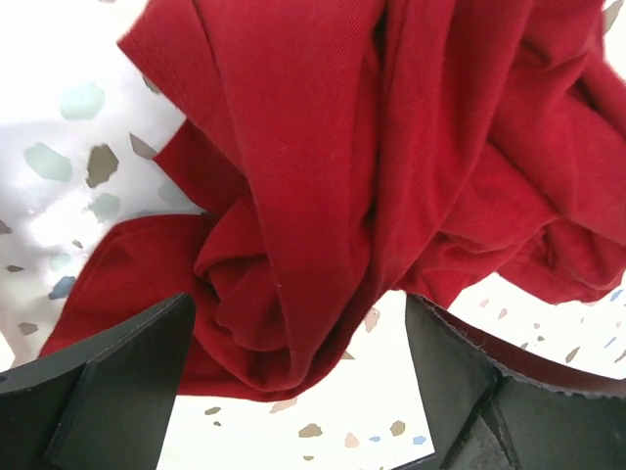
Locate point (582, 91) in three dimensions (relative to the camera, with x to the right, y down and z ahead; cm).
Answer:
(12.4, -6.9, 17.7)

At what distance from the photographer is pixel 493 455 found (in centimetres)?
7.7

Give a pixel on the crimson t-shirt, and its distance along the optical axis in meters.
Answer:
(323,176), 0.118 meters

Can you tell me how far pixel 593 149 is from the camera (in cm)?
17.5

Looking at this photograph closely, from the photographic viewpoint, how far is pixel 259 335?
0.151 metres

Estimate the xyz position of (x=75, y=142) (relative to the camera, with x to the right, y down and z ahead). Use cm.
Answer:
(-10.5, -4.1, 16.3)

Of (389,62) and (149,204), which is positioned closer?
(389,62)

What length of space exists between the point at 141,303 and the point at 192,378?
0.148 feet

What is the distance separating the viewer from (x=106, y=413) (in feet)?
0.279

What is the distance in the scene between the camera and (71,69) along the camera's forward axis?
0.152 meters

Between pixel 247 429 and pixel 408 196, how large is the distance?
20.9 cm

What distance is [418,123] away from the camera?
122 mm

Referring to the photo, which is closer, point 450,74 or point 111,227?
point 450,74

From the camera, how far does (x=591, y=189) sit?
17.4 cm

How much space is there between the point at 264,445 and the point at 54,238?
19.5cm

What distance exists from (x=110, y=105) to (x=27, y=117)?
3.2 centimetres

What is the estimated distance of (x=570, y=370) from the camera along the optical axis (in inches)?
3.04

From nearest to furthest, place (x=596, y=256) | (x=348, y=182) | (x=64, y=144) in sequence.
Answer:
(x=348, y=182) → (x=64, y=144) → (x=596, y=256)
